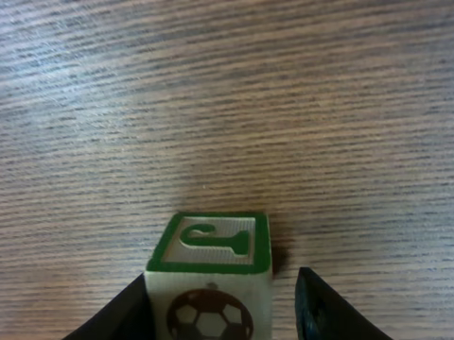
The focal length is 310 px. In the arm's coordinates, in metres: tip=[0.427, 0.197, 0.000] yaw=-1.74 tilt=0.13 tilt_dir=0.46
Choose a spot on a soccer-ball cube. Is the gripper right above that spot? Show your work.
Soccer-ball cube: at (208, 275)
Going straight down, the gripper lands at: (229, 281)
Gap right in the picture ≈ -0.003 m
Gap up in the picture ≈ 0.018 m
Picture right, in the arm's axes = (cos(yaw), sin(yaw)) = (cos(-1.74), sin(-1.74)) = (-0.168, -0.986)
Picture up, in the arm's axes = (-sin(yaw), cos(yaw)) = (0.986, -0.168)
Move = gap right × picture right + gap up × picture up = -0.003 × (-0.168, -0.986) + 0.018 × (0.986, -0.168) = (0.018, 0.000) m
New position = tip + move = (0.427, 0.197) + (0.018, 0.000) = (0.445, 0.197) m
Length of the move = √(0.018² + 0.000²) = 0.018 m
Lined up (within 0.02 m)? 0.018 < 0.02, so yes
